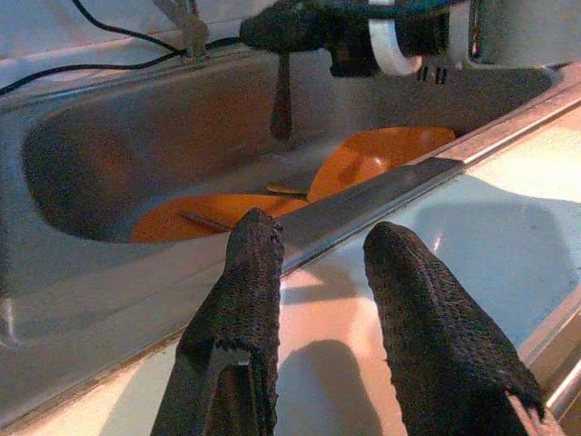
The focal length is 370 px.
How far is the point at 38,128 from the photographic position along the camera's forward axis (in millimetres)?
343

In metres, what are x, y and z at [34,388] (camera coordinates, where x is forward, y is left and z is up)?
(0.102, 0.072, -0.047)

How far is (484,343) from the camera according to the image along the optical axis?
0.060 meters

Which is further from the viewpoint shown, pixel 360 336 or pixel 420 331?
pixel 360 336

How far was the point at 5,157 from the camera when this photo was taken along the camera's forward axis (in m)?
0.273

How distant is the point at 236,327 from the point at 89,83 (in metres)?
0.467

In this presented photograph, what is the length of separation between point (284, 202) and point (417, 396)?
1.448ft

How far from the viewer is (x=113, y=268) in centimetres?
15.0

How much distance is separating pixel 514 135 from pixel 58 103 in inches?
16.59

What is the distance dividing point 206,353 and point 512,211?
152 mm

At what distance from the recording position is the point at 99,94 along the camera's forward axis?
16.12 inches

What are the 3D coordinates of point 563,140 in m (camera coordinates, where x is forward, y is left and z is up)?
(0.210, -0.155, 0.046)

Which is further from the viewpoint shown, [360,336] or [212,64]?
[212,64]

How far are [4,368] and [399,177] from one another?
0.561ft

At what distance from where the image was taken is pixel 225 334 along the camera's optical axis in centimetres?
6.2

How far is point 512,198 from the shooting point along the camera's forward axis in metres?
0.169

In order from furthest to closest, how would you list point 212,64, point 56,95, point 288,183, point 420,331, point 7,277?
point 288,183, point 212,64, point 56,95, point 7,277, point 420,331

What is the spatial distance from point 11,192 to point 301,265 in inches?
7.72

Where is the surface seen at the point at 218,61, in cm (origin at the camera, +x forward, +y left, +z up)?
(48.6, 10.0, 21.1)

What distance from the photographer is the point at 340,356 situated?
10.9cm

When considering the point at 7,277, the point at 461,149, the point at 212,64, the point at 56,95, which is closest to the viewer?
the point at 7,277

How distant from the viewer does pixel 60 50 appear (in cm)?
44.6

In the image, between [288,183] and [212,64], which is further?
[288,183]
